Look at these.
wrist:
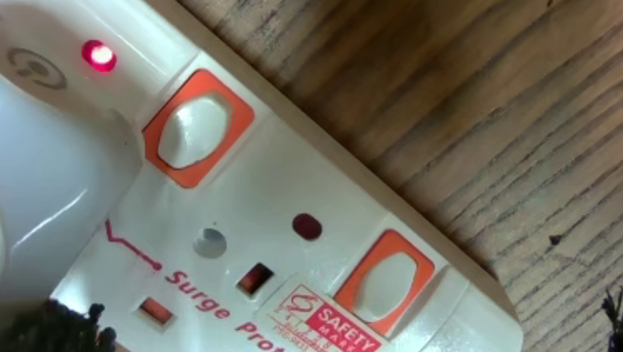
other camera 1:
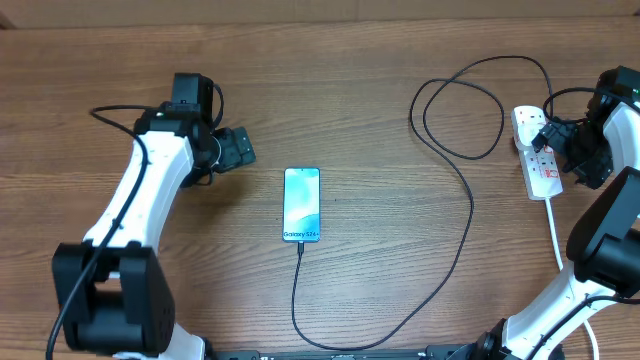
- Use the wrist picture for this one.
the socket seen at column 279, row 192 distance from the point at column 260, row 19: 1.6 in
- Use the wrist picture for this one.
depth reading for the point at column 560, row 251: 5.7 in
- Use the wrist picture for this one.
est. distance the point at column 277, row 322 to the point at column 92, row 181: 2.2 in
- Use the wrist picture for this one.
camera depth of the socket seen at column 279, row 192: 4.6 in
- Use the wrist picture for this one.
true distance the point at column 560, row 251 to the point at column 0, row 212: 5.1 in
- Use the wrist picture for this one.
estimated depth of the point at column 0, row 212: 3.2 in
